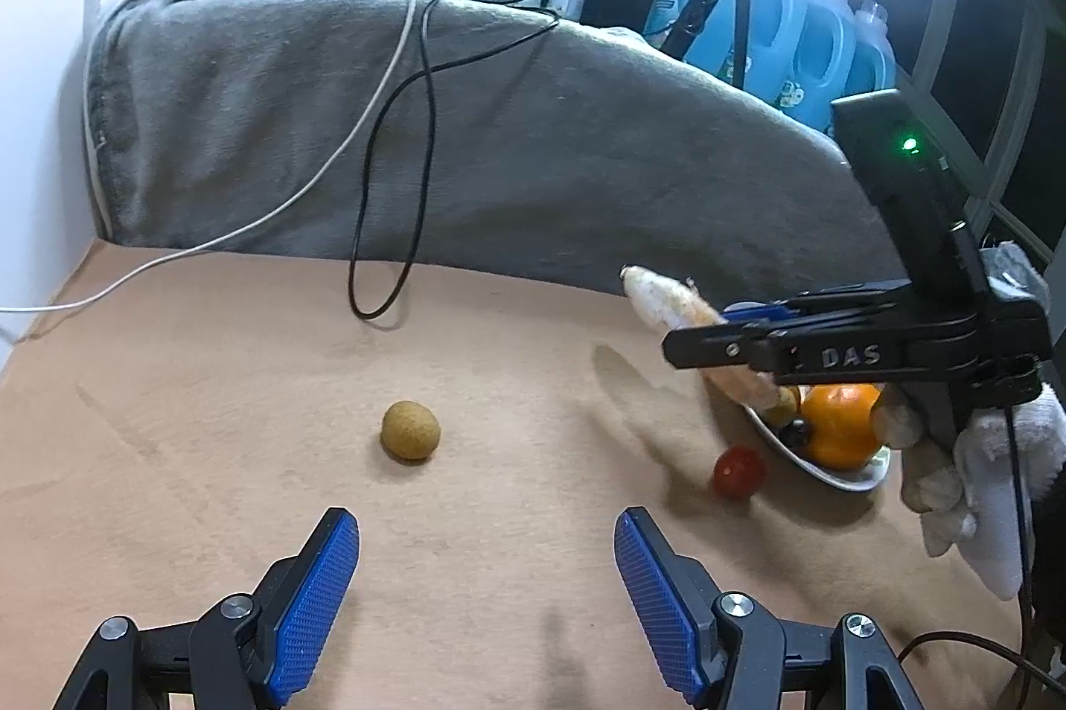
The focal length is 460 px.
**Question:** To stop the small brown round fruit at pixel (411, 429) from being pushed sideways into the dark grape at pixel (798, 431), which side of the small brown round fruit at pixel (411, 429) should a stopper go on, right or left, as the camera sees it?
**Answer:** right

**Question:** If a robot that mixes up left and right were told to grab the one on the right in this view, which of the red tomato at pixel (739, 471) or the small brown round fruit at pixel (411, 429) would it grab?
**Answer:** the small brown round fruit

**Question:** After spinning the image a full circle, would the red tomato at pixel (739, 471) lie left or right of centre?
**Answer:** right

